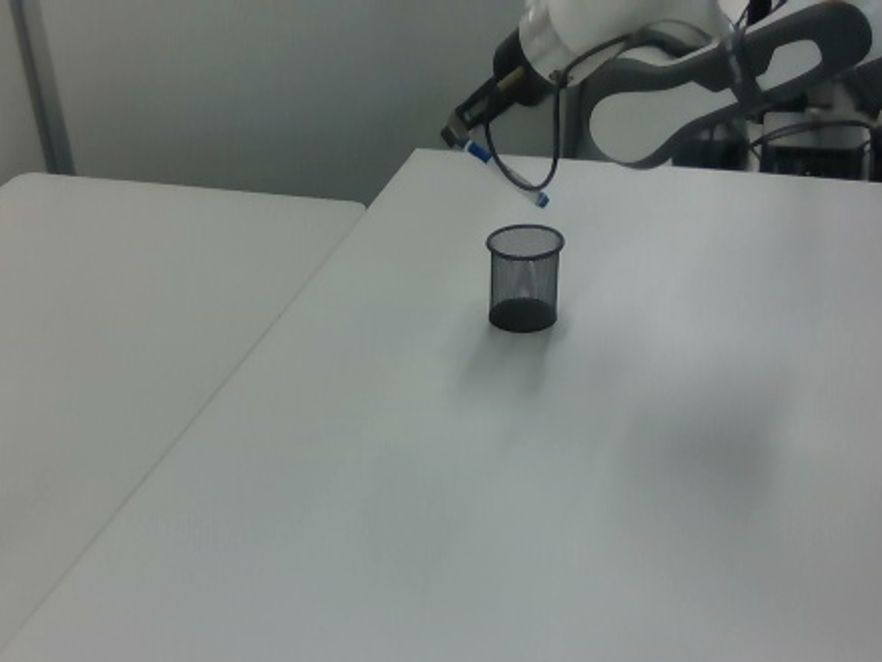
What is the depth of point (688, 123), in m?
1.062
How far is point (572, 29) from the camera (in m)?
1.148
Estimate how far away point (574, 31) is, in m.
1.148
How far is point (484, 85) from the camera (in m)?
1.286
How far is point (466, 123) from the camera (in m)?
1.279
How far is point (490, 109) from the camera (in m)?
1.271
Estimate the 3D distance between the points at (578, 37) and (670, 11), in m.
0.088
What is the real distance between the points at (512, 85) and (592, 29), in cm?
12.1
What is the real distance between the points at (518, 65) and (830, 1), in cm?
33.8
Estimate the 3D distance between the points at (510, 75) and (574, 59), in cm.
8.2
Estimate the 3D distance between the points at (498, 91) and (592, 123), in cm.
17.9
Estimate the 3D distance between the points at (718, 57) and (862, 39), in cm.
11.1
